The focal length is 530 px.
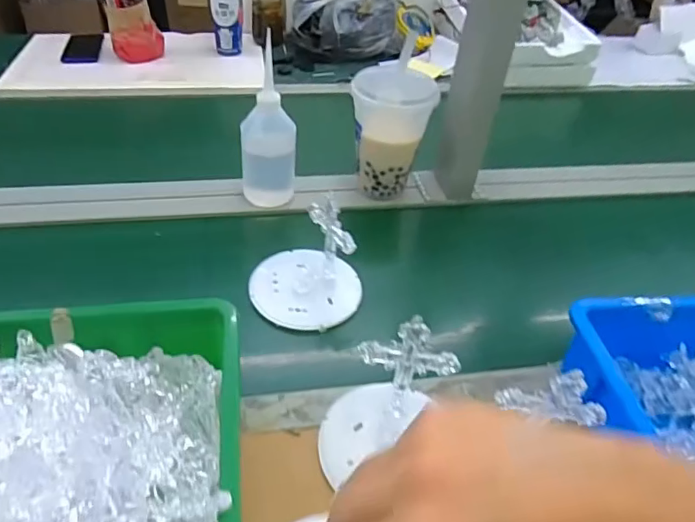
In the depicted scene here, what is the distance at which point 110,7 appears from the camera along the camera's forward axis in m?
0.99

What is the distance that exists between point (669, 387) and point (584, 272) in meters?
0.95

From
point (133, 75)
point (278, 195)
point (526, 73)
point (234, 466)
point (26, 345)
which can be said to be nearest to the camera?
point (234, 466)

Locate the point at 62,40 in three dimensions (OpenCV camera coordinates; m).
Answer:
(-0.619, -0.476, 1.103)

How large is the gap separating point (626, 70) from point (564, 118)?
26.8 cm

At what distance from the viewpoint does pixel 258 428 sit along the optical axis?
0.49 meters

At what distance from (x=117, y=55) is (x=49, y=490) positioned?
0.96 meters

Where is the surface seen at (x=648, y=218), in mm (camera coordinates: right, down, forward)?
(706, -102, 1283)

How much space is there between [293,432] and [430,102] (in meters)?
0.44

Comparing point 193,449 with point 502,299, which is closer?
point 193,449

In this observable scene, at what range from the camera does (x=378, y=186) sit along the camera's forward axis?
2.480 ft

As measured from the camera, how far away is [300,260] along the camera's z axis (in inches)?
26.01

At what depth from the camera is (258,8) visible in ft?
3.80

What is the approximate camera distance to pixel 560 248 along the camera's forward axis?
143.2cm

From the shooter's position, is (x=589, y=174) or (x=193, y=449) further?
(x=589, y=174)

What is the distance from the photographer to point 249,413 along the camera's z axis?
503mm

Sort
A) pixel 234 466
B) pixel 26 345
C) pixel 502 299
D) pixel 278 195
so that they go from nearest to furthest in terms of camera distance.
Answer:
pixel 234 466, pixel 26 345, pixel 278 195, pixel 502 299

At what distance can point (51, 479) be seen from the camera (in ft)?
1.04

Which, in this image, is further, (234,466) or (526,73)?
(526,73)

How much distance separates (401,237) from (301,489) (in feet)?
1.67

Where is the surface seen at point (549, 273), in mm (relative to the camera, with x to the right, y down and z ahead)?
(544, 33, 1464)

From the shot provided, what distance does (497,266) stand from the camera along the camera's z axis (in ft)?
4.89

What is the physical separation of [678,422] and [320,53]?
3.197ft
